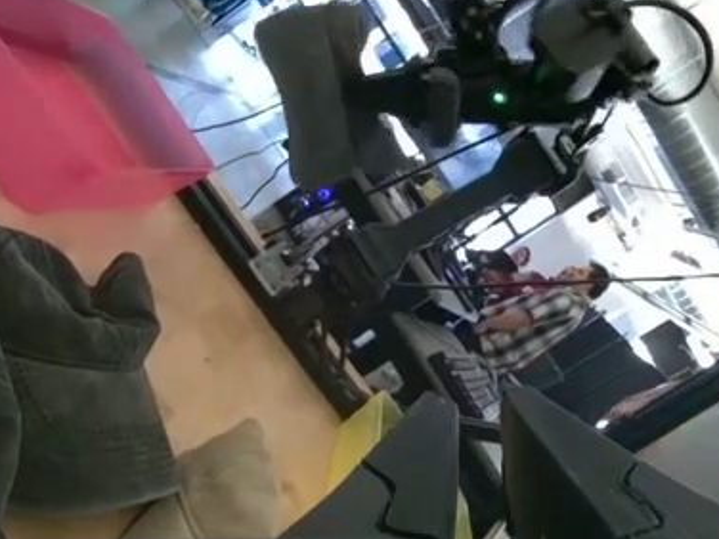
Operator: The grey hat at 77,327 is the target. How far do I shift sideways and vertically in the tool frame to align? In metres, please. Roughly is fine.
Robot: It's 0.19 metres to the left and 0.07 metres down.
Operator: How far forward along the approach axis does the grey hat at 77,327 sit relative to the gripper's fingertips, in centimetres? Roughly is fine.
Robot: About 20 centimetres.
